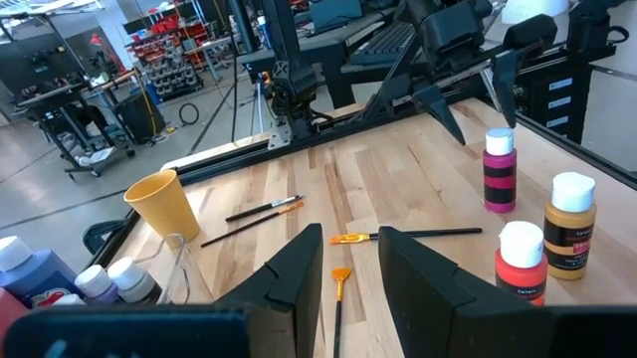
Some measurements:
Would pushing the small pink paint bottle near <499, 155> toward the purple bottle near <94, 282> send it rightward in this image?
no
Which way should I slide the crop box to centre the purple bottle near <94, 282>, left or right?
left
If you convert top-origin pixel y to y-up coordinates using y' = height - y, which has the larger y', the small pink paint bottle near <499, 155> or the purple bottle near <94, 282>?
the small pink paint bottle
